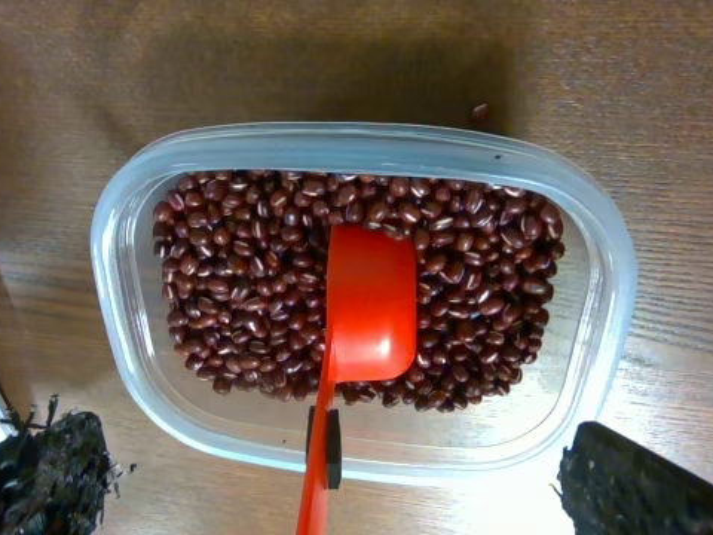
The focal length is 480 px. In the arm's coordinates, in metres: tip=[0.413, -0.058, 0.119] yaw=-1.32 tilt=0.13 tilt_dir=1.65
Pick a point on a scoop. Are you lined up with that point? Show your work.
Scoop: pixel (370, 265)
Where the gripper would land: (368, 301)
Error right in the picture ≈ 0.000 m
Error up in the picture ≈ 0.009 m
Picture right, in the arm's axes = (cos(yaw), sin(yaw)) = (cos(-1.32), sin(-1.32)) = (0.248, -0.969)
Picture up, in the arm's axes = (-sin(yaw), cos(yaw)) = (0.969, 0.248)
Move = error right · picture right + error up · picture up = 0.000 · (0.248, -0.969) + 0.009 · (0.969, 0.248) = (0.009, 0.002) m
Goal = tip + move = (0.413, -0.058) + (0.009, 0.002) = (0.422, -0.056) m
Distance to move = √(0.009² + 0.002²) = 0.009 m
Lined up (within 0.02 m)? 0.009 < 0.02, so yes
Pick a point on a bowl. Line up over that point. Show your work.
Bowl: pixel (424, 459)
Where the gripper would land: (368, 301)
Error right in the picture ≈ 0.022 m
Error up in the picture ≈ -0.060 m
Picture right, in the arm's axes = (cos(yaw), sin(yaw)) = (cos(-1.32), sin(-1.32)) = (0.248, -0.969)
Picture up, in the arm's axes = (-sin(yaw), cos(yaw)) = (0.969, 0.248)
Move = error right · picture right + error up · picture up = 0.022 · (0.248, -0.969) + (-0.060) · (0.969, 0.248) = (-0.053, -0.036) m
Goal = tip + move = (0.413, -0.058) + (-0.053, -0.036) = (0.360, -0.094) m
Distance to move = √((-0.053)² + (-0.036)²) = 0.064 m
Lined up already (within 0.02 m)? 0.064 ≥ 0.02, so no
